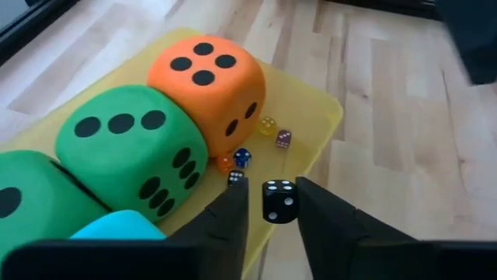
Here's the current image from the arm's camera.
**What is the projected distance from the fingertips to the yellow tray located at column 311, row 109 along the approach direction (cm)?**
Approximately 13.1 centimeters

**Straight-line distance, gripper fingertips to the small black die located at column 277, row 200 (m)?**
Approximately 0.011 meters

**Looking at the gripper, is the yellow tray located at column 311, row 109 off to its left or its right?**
Right

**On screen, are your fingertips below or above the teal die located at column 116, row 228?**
Above

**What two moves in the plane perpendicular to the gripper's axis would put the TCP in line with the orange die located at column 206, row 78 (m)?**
Left by 0.044 meters, then up by 0.036 meters

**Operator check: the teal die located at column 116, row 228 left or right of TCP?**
Left

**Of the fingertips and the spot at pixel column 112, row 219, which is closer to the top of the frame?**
The fingertips

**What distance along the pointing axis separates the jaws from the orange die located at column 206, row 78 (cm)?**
Approximately 10.1 centimeters

